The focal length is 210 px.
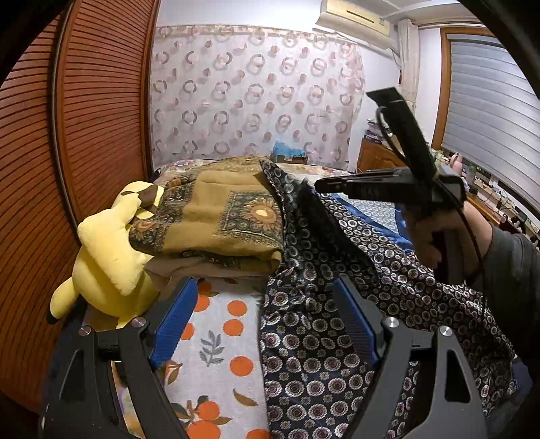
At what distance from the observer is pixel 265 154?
203.5cm

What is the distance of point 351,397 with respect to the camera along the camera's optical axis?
0.408 feet

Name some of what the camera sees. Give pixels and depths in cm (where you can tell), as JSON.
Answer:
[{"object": "wooden louvred wardrobe", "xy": [84, 118]}, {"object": "orange-print cover", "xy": [219, 337], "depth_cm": 17.4}, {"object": "folded brown patterned blanket", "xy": [222, 219], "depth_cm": 22.6}, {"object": "yellow plush toy", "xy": [104, 257], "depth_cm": 29.9}, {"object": "patterned curtain", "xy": [252, 91], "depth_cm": 166.9}]

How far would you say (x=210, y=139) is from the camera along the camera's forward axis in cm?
186.7

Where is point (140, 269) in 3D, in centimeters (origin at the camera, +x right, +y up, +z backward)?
(-24.0, -8.2, -34.9)

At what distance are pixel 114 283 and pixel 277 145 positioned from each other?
1958 mm

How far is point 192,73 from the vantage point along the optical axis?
4.817 ft

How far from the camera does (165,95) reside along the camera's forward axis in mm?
1535

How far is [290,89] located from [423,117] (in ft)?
4.668

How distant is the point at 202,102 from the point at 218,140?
0.429 m

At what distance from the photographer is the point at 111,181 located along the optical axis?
697 mm

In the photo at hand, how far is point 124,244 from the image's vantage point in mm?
341

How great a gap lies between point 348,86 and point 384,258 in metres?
2.178

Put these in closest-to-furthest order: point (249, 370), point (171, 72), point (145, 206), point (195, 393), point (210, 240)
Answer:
point (195, 393)
point (249, 370)
point (210, 240)
point (145, 206)
point (171, 72)

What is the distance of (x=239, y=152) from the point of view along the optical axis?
78.13 inches

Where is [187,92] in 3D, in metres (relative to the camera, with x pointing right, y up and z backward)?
(-0.722, 1.266, -1.568)

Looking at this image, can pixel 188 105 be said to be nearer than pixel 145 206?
No

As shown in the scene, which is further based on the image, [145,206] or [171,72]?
[171,72]
